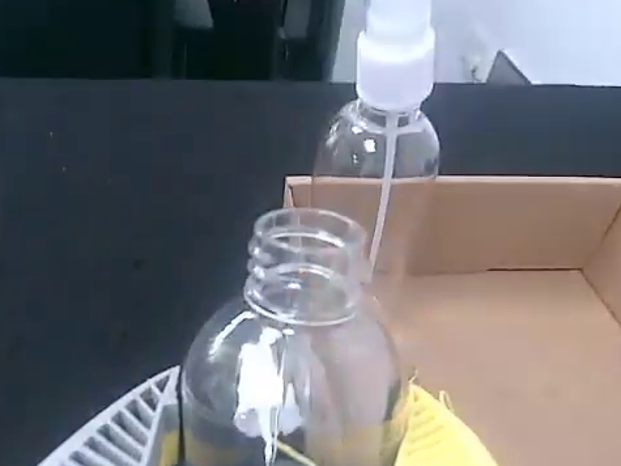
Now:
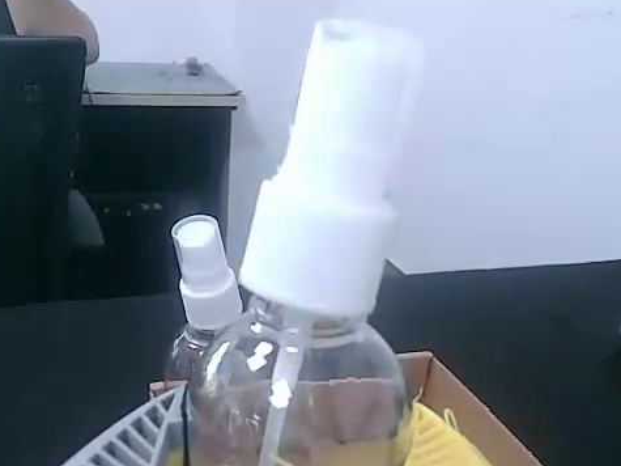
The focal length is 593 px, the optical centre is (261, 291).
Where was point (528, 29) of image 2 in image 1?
out of view
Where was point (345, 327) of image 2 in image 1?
moved
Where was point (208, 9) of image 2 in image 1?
out of view
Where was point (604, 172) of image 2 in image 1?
out of view
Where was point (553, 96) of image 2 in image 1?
out of view
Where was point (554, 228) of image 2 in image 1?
out of view
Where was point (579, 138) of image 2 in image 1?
out of view
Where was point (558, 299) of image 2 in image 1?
out of view
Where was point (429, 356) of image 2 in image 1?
out of view
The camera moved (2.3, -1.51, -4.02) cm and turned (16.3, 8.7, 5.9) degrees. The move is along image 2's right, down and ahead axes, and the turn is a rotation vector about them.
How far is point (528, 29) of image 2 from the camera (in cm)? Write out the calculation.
In image 1: out of view, so can't triangulate
Depth ≈ 85.0 cm
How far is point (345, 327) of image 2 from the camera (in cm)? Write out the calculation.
In image 1: it moved, so can't triangulate
Depth ≈ 10.0 cm
